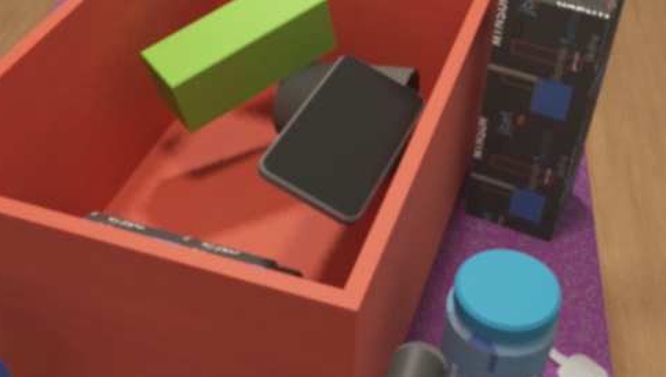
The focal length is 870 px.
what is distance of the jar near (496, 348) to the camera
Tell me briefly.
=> Looking through the camera, the jar near (496, 348) is about 45.2 centimeters away.
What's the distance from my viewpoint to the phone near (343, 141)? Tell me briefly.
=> The camera sees the phone near (343, 141) at a depth of 57.8 centimeters.
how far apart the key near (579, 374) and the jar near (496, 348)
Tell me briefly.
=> The estimated distance from the jar near (496, 348) to the key near (579, 374) is 14.0 centimeters.
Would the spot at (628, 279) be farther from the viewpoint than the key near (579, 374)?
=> yes
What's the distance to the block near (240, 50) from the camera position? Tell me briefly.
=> From the viewpoint of this photo, the block near (240, 50) is 62.9 centimeters away.
